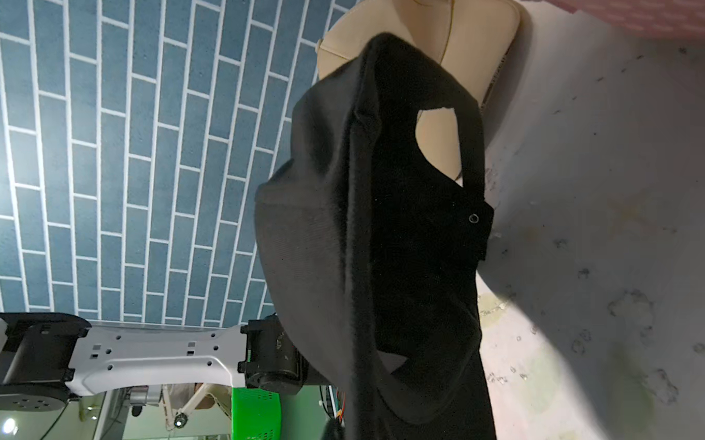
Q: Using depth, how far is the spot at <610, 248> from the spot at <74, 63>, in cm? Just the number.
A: 70.8
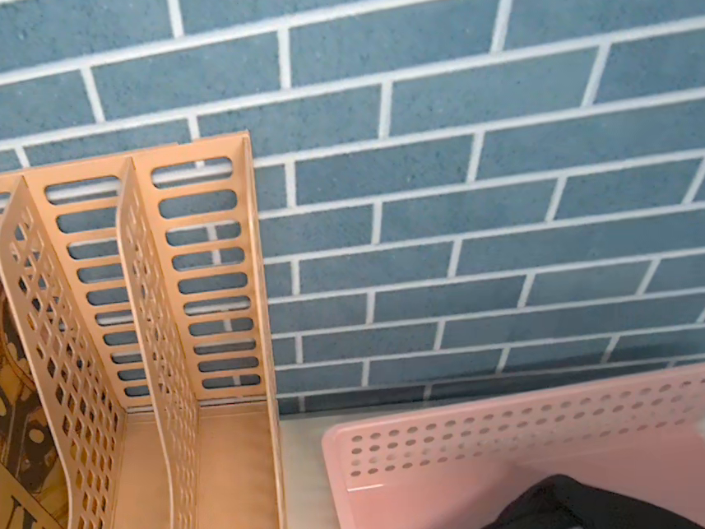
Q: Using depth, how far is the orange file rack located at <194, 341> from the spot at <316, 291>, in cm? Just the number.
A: 11.8
